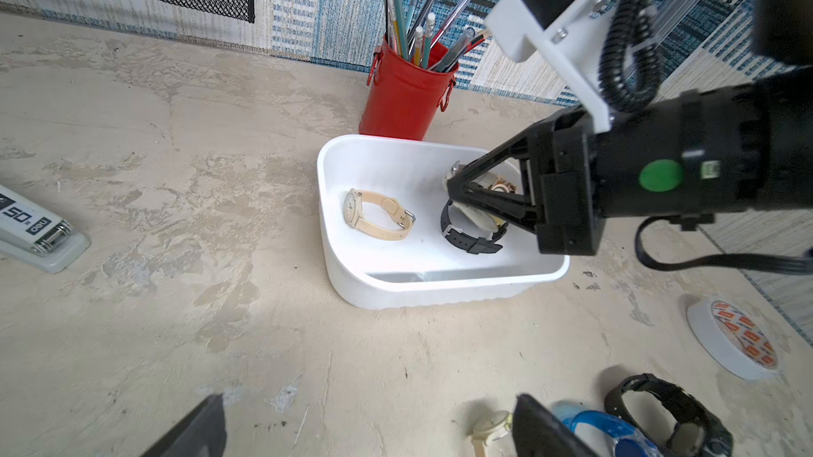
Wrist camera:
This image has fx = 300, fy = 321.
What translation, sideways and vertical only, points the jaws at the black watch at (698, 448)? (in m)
That's 0.261 meters to the right and 0.159 meters down.
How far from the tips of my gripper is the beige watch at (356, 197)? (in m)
It's 0.223 meters.
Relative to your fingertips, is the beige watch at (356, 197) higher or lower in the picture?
The beige watch at (356, 197) is higher in the picture.
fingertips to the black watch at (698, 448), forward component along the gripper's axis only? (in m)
Around 0.079 meters forward.
